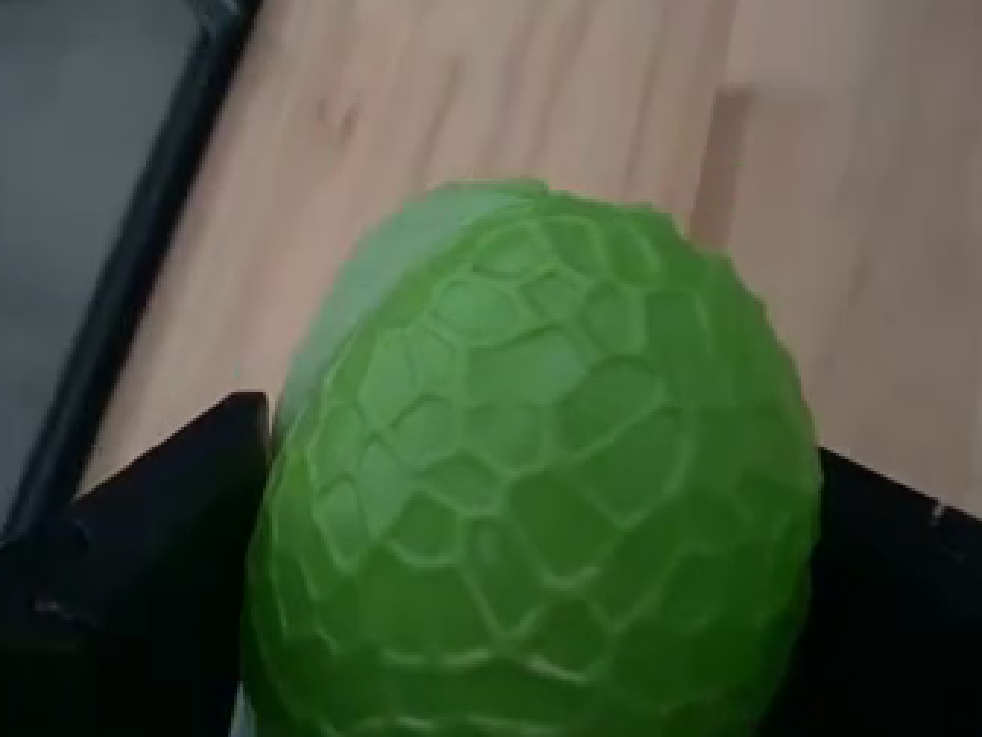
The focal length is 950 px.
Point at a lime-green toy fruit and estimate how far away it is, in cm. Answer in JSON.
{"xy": [533, 492], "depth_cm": 7.1}
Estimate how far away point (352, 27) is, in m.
0.462
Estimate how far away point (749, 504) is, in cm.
7.3
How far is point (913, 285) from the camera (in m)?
0.288
